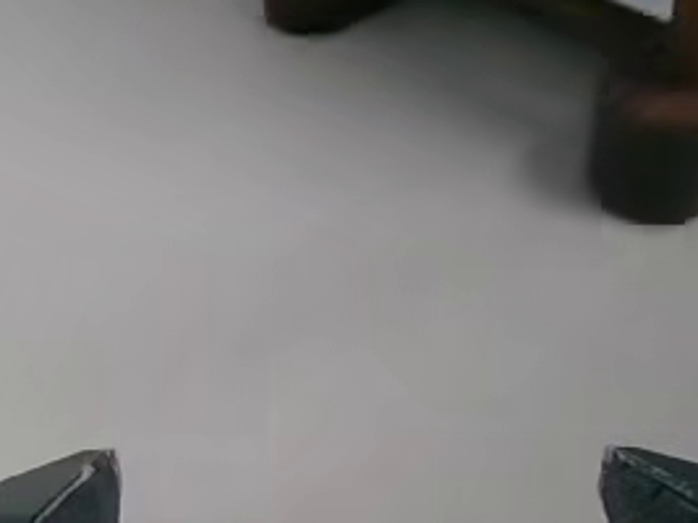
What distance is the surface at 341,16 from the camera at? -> approximately 23.7 centimetres
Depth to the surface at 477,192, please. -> approximately 19.1 centimetres
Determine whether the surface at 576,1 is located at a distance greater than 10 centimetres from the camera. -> yes
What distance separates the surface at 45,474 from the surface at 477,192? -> approximately 11.9 centimetres
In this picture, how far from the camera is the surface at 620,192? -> approximately 18.1 centimetres
